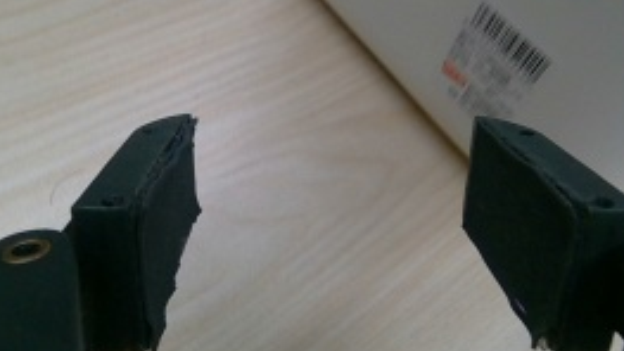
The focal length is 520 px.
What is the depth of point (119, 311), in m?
0.07
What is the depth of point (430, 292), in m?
0.16
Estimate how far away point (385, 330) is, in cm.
15.1
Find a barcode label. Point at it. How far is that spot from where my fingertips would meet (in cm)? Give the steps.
Where the fingertips would meet: at (332, 165), depth ≈ 11.4 cm
Barcode label: at (497, 65), depth ≈ 14.2 cm
Ahead = object depth - fingertip depth = 14.2 - 11.4 = 2.8 cm
Right of the fingertips ≈ 4.8 cm
Down from the fingertips ≈ -2.6 cm
Total distance = √(ahead² + right² + down²) = √(2.8² + 4.8² + (-2.6)²) = 6.1 cm
